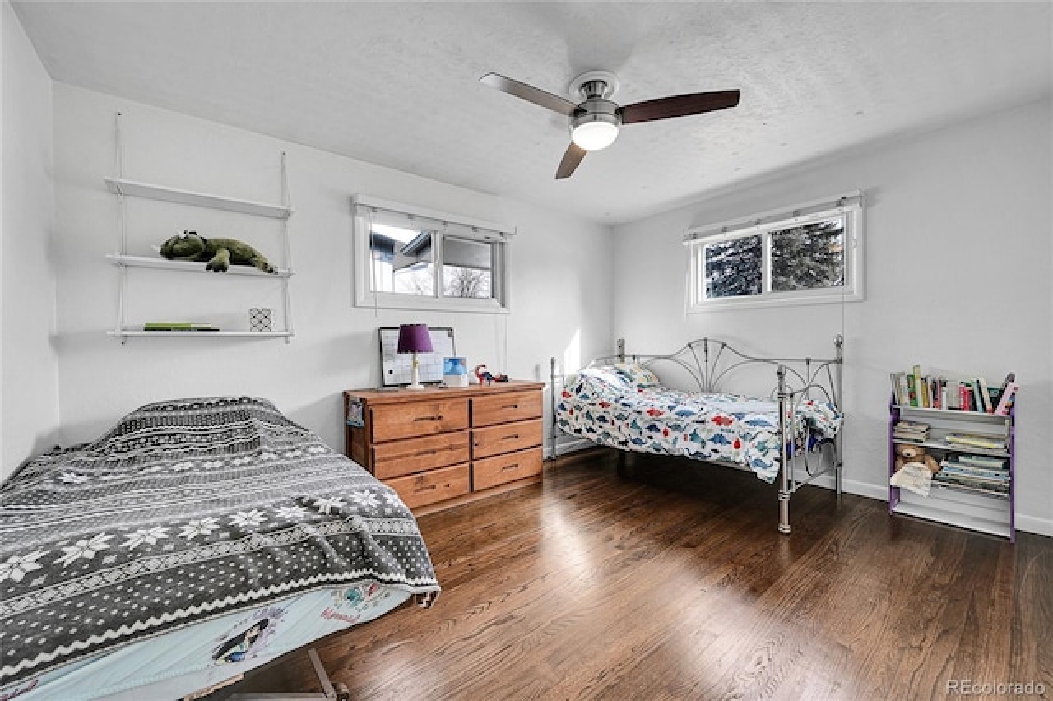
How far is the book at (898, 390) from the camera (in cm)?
285.7
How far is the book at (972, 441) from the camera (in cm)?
260.5
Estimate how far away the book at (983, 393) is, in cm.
252.5
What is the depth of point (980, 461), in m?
2.580
